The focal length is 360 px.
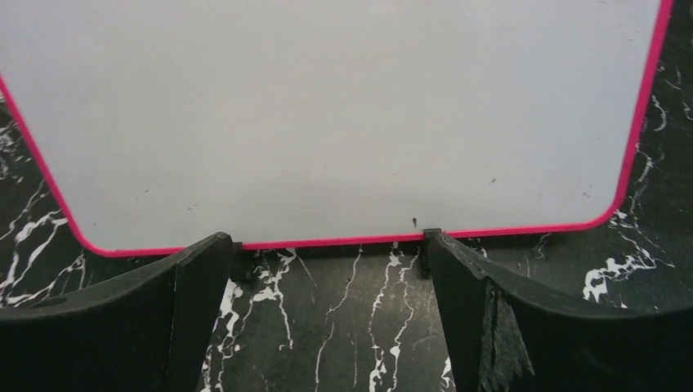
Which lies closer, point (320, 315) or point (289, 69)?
point (289, 69)

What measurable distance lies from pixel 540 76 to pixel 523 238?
13.4 cm

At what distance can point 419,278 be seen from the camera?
0.931 ft

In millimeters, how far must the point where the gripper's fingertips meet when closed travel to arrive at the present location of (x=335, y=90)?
114

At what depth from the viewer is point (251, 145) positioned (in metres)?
0.243

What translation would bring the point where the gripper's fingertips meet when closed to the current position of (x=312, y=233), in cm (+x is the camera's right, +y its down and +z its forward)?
(-1.8, 0.8, 12.1)

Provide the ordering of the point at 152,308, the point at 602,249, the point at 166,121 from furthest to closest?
the point at 602,249, the point at 166,121, the point at 152,308

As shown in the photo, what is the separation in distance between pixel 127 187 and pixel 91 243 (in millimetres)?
70

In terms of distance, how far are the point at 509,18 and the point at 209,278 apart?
0.207 meters

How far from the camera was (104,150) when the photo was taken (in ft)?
0.828

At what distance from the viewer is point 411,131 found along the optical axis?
23.2 cm

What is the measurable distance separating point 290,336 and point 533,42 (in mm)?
260

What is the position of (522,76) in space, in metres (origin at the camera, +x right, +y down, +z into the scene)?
(0.106, -0.075, 0.213)

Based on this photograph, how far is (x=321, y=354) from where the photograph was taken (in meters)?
0.268

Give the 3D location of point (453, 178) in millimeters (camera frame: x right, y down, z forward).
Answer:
(73, -15, 244)

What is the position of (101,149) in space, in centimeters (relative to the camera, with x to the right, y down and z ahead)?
(-17.6, -3.6, 25.2)

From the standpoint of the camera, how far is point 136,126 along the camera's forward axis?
24.3 centimetres

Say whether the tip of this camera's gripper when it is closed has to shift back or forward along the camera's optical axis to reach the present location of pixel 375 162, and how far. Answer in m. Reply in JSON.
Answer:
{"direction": "forward", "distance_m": 0.094}

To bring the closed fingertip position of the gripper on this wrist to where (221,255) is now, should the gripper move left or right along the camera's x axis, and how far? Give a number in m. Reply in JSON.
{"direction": "left", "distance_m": 0.041}

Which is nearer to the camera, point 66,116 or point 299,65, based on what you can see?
point 299,65

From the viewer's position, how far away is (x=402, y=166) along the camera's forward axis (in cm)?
24.3

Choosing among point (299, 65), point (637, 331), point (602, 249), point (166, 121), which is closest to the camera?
point (637, 331)

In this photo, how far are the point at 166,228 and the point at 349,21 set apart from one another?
0.670 ft

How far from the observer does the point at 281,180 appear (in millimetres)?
253

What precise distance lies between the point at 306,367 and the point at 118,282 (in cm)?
20.6

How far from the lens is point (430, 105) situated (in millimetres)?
224

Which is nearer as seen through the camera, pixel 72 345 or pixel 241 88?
pixel 72 345
